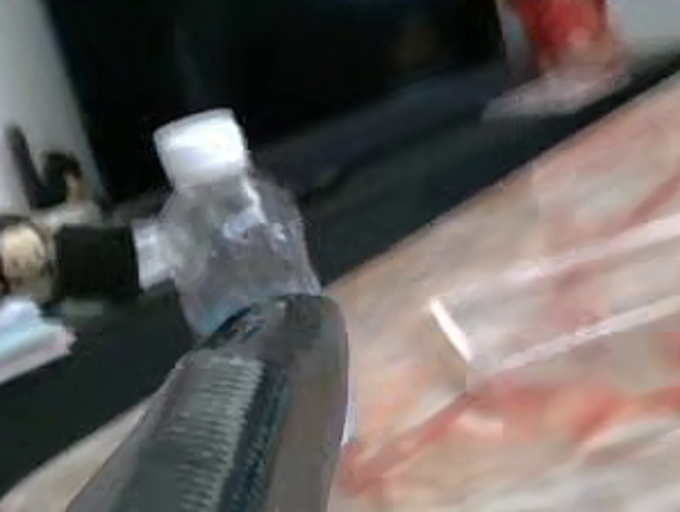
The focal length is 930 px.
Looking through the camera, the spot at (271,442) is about 68 millimeters away.
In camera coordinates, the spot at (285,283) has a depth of 352 millimeters.
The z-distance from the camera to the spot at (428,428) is 360 millimeters.
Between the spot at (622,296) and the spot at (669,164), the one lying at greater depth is the spot at (669,164).
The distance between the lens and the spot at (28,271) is 1341 millimeters.
